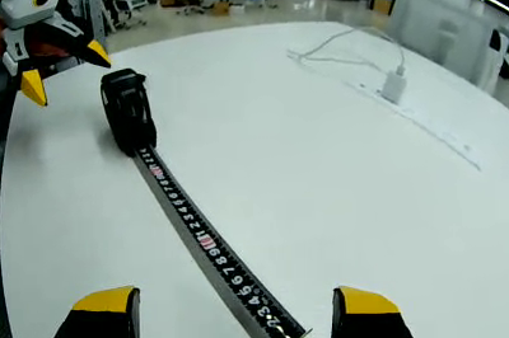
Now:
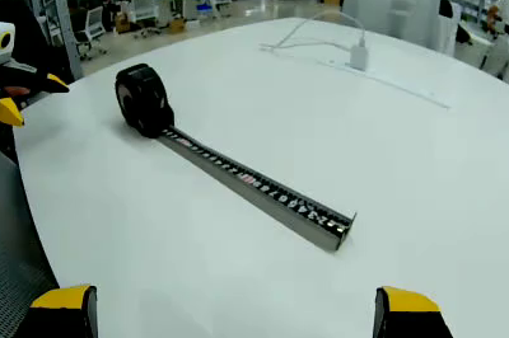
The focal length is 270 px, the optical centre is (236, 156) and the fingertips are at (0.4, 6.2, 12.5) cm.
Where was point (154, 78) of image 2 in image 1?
[134, 91]
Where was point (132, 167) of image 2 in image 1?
[101, 186]
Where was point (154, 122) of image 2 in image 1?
[133, 139]
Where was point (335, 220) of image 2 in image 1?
[287, 326]
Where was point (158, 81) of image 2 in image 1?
[138, 96]
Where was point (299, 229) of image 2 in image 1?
[244, 319]
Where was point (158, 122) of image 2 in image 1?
[136, 141]
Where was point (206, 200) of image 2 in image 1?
[160, 246]
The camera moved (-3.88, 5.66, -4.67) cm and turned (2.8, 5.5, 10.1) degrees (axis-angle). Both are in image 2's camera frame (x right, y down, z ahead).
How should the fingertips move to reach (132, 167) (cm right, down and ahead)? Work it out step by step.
Same point in image 1: (101, 186)
Lens distortion: too large to triangulate
Depth by eye ≈ 27.1 cm
Right of the camera ≈ -10.9 cm
Down from the camera ≈ 1.1 cm
From the fingertips = (right, down, depth) - fingertips = (-10.9, 1.1, 27.1) - (0.4, 6.2, 12.5) = (-11.3, -5.1, 14.6) cm
Between the fingers? no
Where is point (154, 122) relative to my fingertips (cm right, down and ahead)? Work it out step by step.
Same point in image 1: (133, 139)
Lens distortion: small
Corrected for the turn = (133, 139) rotated by (-2.8, -5.5, -10.1) degrees = (102, 173)
Parallax in x = 102 - 154 = -52 px
Pixels from centre = 102 - 236 = -134 px
Depth = (focal length * move right - pixels from centre * move ahead) / parallax = (270 * (-3.88) - (-134) * (-4.67)) / (-52) = (-1047.6 - 625.78) / (-52) = -1673.38 / (-52) = 32.2 cm
Right of the camera ≈ -10.2 cm
Down from the camera ≈ -4.3 cm
From the fingertips = (right, down, depth) - fingertips = (-10.2, -4.3, 32.2) - (0.4, 6.2, 12.5) = (-10.6, -10.5, 19.7) cm
Between the fingers? no
